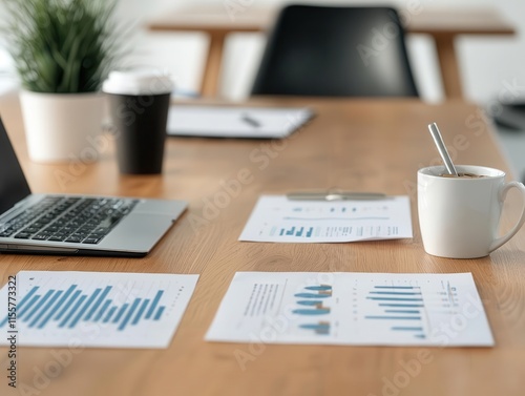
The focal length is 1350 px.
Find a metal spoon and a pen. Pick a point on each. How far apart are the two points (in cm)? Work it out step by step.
Metal spoon: at (442, 148), depth ≈ 145.0 cm
Pen: at (334, 195), depth ≈ 164.7 cm
Offset in the image plane ≈ 11.7 cm
Depth offset = 164.7 − 145.0 = 19.7 cm
Total distance = √(offset in the image plane² + depth offset²) = √(11.7² + 19.7²) = 22.9 cm
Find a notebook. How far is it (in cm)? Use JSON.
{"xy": [235, 121], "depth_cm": 214.5}
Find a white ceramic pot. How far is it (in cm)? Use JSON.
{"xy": [62, 125], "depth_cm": 184.0}
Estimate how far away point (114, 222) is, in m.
1.521
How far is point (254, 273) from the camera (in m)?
1.374
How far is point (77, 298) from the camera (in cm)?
130.5
